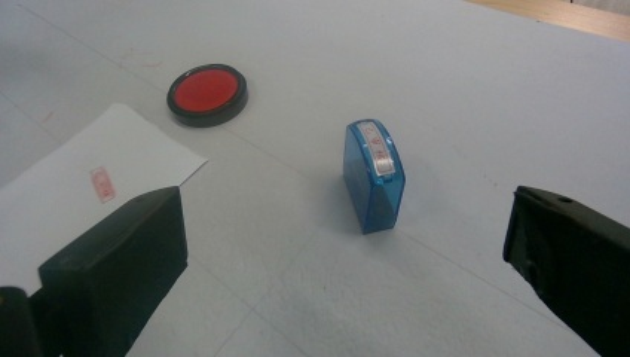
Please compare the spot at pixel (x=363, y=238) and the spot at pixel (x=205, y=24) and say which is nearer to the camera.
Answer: Closer: the spot at pixel (x=363, y=238)
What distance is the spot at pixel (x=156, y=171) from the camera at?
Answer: Somewhere near 24.5 cm.
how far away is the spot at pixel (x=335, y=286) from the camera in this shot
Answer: Its depth is about 19.0 cm.
